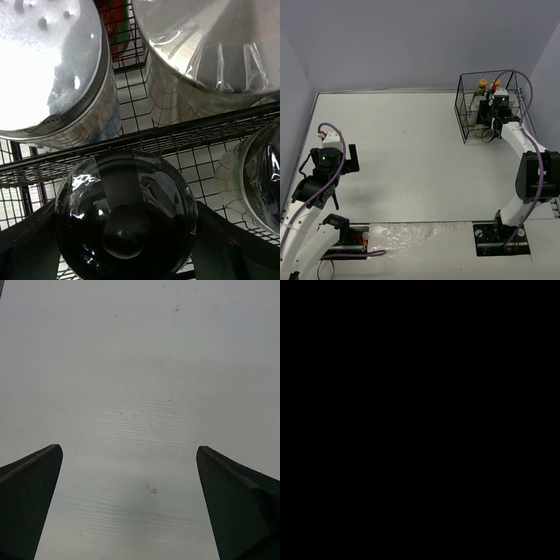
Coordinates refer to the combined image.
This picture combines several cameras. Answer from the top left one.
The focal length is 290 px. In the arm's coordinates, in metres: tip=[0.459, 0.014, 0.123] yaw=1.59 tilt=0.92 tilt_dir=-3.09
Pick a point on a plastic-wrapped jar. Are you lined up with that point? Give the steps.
Plastic-wrapped jar: at (246, 34)
Spot straight below the gripper: (125, 206)
Error right in the image ~ 0.039 m
Error up in the image ~ 0.053 m
Image right, in the arm's axes = (cos(yaw), sin(yaw)) = (cos(1.59), sin(1.59)) = (-0.019, 1.000)
Image up, in the arm's axes = (-sin(yaw), cos(yaw)) = (-1.000, -0.019)
Move = error right * image right + error up * image up = 0.039 * (-0.019, 1.000) + 0.053 * (-1.000, -0.019) = (-0.054, 0.038) m
Target = tip + move = (0.459, 0.014) + (-0.054, 0.038) = (0.405, 0.052) m
Length of the move = sqrt((-0.054)**2 + 0.038**2) = 0.066 m
Lined up (within 0.02 m)? 0.066 >= 0.02, so no
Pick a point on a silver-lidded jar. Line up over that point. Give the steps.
Silver-lidded jar: at (13, 56)
Spot straight below the gripper: (125, 206)
Error right in the image ~ -0.029 m
Error up in the image ~ 0.051 m
Image right, in the arm's axes = (cos(yaw), sin(yaw)) = (cos(1.59), sin(1.59)) = (-0.019, 1.000)
Image up, in the arm's axes = (-sin(yaw), cos(yaw)) = (-1.000, -0.019)
Move = error right * image right + error up * image up = -0.029 * (-0.019, 1.000) + 0.051 * (-1.000, -0.019) = (-0.050, -0.030) m
Target = tip + move = (0.459, 0.014) + (-0.050, -0.030) = (0.409, -0.016) m
Length of the move = sqrt((-0.050)**2 + (-0.030)**2) = 0.058 m
Lined up before the move (within 0.02 m)? 0.058 >= 0.02, so no
